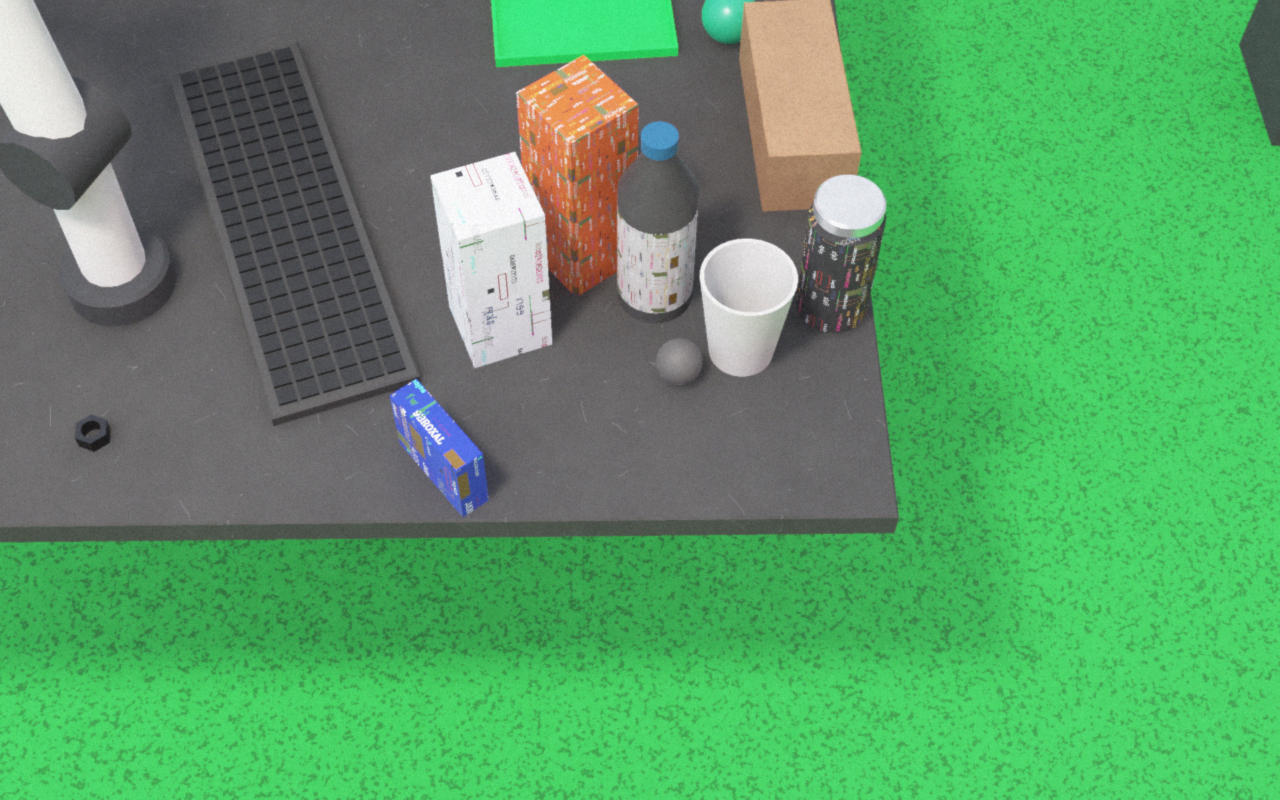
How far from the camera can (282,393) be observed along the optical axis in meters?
1.36

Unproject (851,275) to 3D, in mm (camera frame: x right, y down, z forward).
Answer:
(178, -105, 1350)

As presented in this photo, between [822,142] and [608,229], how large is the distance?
0.22m

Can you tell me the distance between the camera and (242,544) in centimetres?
207.4

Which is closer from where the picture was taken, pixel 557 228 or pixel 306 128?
pixel 557 228

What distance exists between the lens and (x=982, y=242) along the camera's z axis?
2370 mm

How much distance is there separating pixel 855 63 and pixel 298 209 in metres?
1.33

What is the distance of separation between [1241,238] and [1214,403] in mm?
312

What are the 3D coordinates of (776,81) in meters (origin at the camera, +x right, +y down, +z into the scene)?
(0.127, -0.296, 1.492)

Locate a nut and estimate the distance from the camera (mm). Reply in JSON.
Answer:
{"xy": [89, 426], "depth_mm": 1353}

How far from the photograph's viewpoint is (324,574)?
205.1 cm

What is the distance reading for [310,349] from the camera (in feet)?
4.55

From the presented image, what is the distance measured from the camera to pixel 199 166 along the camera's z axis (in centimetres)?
150.8

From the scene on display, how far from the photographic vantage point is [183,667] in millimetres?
1977

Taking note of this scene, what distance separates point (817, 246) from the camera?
4.384 feet

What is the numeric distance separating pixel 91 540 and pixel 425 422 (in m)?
0.30

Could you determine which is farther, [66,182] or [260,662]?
[260,662]
